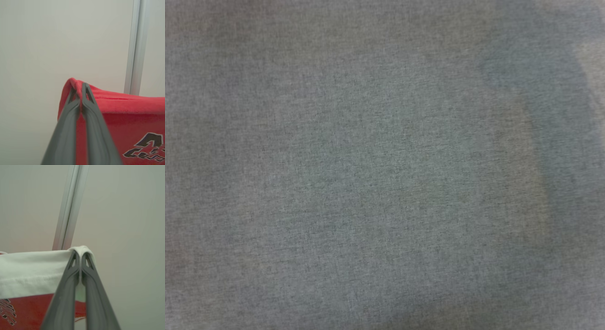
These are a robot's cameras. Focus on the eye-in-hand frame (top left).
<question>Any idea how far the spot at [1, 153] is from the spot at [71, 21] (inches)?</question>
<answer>20.8 in</answer>
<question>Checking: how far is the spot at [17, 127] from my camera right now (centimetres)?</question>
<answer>39.3 cm</answer>
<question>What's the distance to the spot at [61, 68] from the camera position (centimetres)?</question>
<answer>40.1 cm</answer>
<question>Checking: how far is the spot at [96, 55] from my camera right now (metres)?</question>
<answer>0.420 m</answer>
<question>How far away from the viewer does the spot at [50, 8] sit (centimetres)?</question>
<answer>37.8 cm</answer>
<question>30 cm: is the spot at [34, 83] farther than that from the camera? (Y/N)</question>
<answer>Y</answer>
